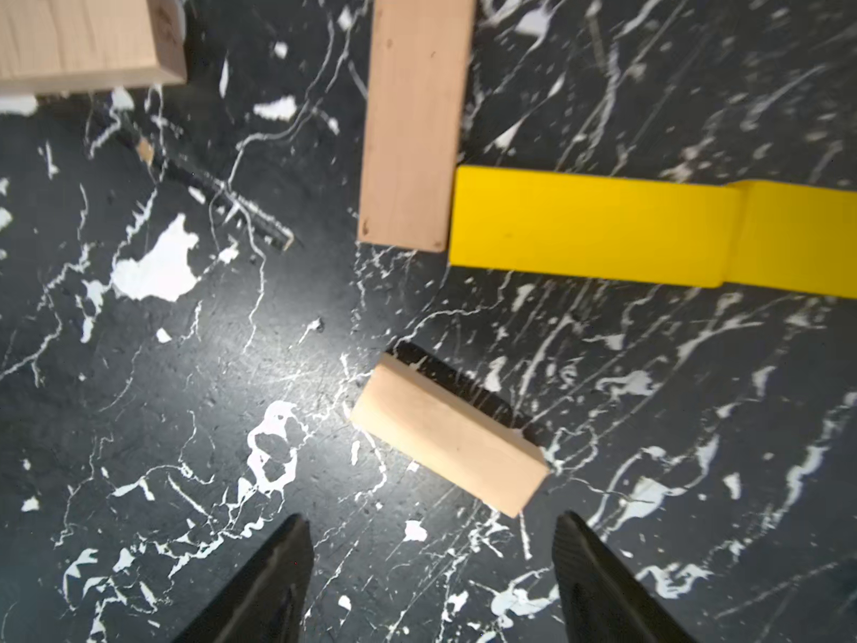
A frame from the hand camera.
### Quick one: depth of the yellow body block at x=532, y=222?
4.6in

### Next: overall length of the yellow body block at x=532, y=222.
3.5in

